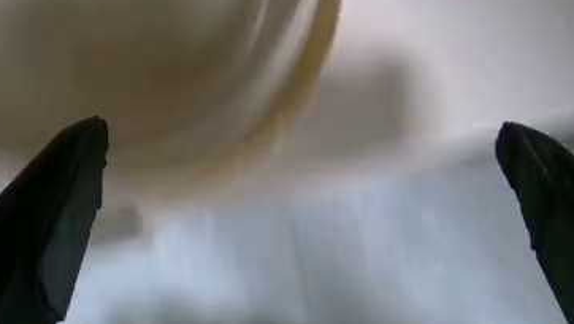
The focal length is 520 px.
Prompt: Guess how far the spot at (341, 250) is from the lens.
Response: Roughly 23.9 in.

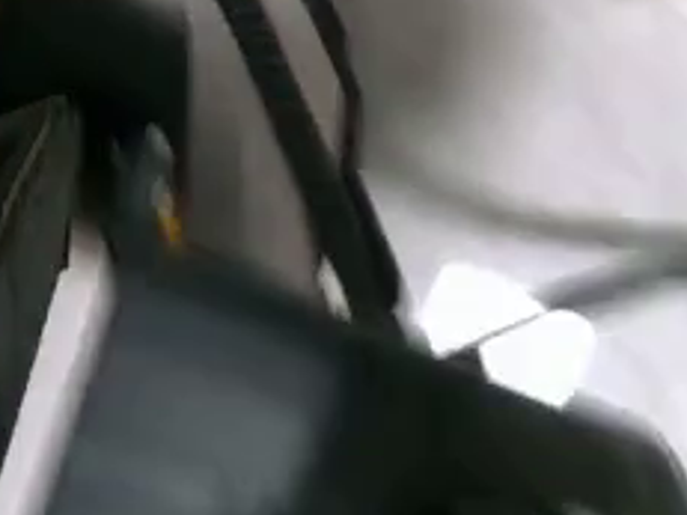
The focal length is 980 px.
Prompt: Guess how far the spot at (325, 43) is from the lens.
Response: Roughly 21.4 in.

